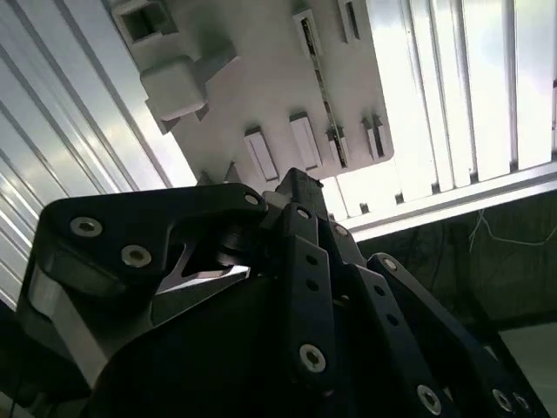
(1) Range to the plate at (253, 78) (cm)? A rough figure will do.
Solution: It's 32 cm away.
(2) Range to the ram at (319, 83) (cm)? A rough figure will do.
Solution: It's 32 cm away.
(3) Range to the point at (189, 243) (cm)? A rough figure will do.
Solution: It's 10 cm away.
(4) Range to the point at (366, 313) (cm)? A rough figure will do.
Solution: It's 9 cm away.
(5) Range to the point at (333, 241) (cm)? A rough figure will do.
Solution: It's 12 cm away.
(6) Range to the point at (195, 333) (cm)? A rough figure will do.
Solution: It's 7 cm away.
